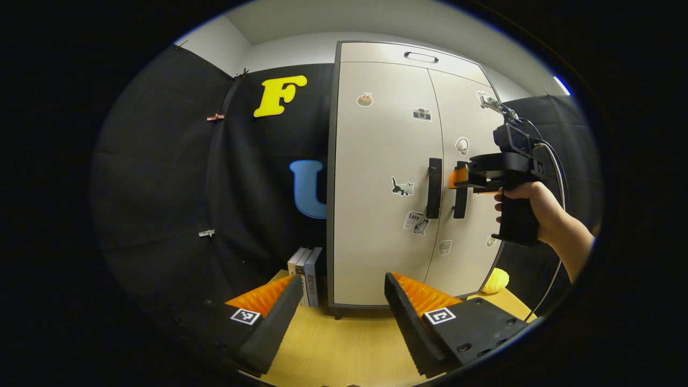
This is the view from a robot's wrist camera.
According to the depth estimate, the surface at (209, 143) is 68.0 cm from the camera.
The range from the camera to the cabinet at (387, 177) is 36.9 cm.
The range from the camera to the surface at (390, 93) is 34.7 cm.
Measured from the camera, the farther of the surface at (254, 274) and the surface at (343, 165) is the surface at (254, 274).
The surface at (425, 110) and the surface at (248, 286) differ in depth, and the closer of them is the surface at (425, 110).
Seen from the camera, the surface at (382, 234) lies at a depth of 38.7 cm.
